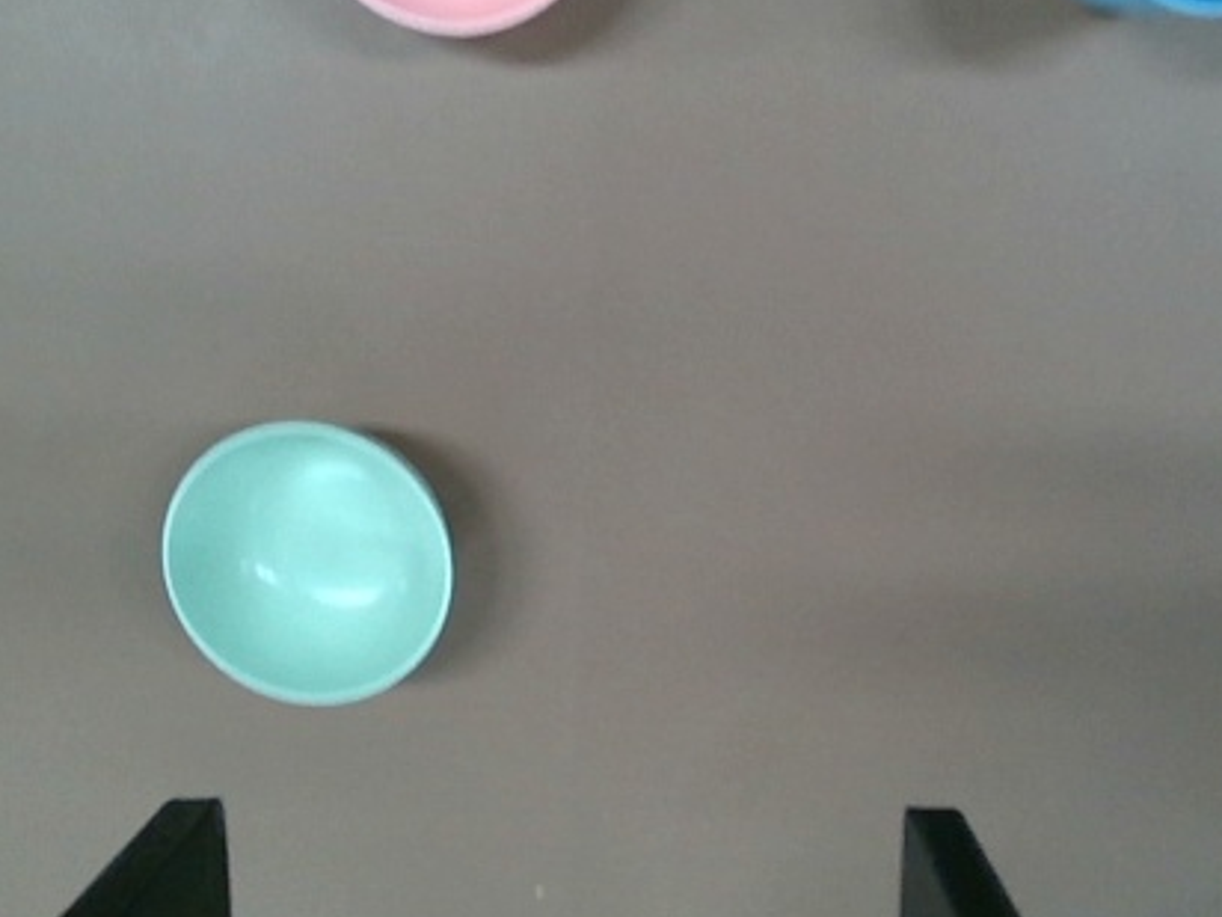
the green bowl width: 0.134 m
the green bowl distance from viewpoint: 0.576 m
